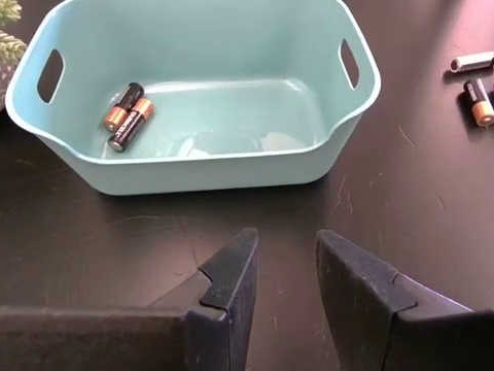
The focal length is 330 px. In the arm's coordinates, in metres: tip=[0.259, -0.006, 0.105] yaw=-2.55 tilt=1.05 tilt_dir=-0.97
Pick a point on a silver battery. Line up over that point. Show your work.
Silver battery: pixel (479, 61)
Where the gripper would land: (278, 337)
Offset right in the picture ≈ 0.200 m
Offset up in the picture ≈ 0.242 m
Picture right, in the arm's axes = (cos(yaw), sin(yaw)) = (cos(-2.55), sin(-2.55)) = (-0.830, -0.558)
Picture up, in the arm's axes = (-sin(yaw), cos(yaw)) = (0.558, -0.830)
Move = offset right × picture right + offset up × picture up = 0.200 × (-0.830, -0.558) + 0.242 × (0.558, -0.830) = (-0.031, -0.312) m
Goal = tip + move = (0.259, -0.006) + (-0.031, -0.312) = (0.228, -0.318) m
Distance to move = √((-0.031)² + (-0.312)²) = 0.314 m
Lined up before the move (within 0.02 m)? 0.314 ≥ 0.02, so no
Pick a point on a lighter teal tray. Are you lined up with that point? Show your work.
Lighter teal tray: pixel (235, 62)
Where the gripper would land: (278, 337)
Offset right in the picture ≈ -0.030 m
Offset up in the picture ≈ 0.205 m
Picture right, in the arm's axes = (cos(yaw), sin(yaw)) = (cos(-2.55), sin(-2.55)) = (-0.830, -0.558)
Picture up, in the arm's axes = (-sin(yaw), cos(yaw)) = (0.558, -0.830)
Move = offset right × picture right + offset up × picture up = -0.030 × (-0.830, -0.558) + 0.205 × (0.558, -0.830) = (0.139, -0.153) m
Goal = tip + move = (0.259, -0.006) + (0.139, -0.153) = (0.398, -0.159) m
Distance to move = √(0.139² + (-0.153)²) = 0.207 m
Lined up (within 0.02 m)? 0.207 ≥ 0.02, so no
